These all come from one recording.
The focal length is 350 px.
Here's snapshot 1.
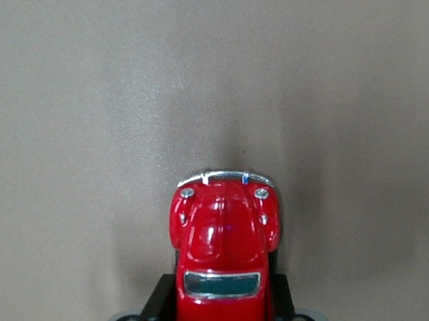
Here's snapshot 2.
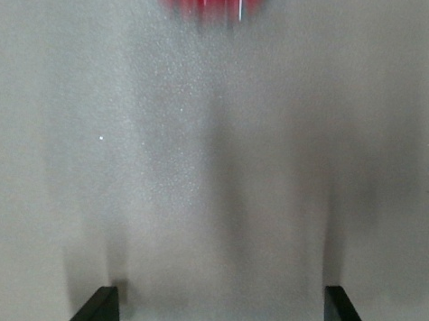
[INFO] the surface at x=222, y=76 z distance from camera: 13.8 cm
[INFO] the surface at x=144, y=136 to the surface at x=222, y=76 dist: 3.9 cm
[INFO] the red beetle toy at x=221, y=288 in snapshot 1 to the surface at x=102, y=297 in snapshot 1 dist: 6.4 cm
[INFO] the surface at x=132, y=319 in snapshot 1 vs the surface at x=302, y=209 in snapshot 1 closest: The surface at x=132, y=319 in snapshot 1
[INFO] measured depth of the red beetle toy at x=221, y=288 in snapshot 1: 13.5 cm
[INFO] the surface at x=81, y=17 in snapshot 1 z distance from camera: 15.5 cm
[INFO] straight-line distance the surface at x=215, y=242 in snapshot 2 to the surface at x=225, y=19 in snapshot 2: 9.0 cm
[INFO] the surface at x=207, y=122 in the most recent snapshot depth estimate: 14.1 cm
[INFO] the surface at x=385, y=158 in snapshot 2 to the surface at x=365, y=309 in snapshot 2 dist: 6.7 cm
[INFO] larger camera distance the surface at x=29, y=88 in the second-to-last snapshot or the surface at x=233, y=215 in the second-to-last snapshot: The surface at x=29, y=88 in the second-to-last snapshot
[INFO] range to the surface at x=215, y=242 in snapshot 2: 14.7 cm
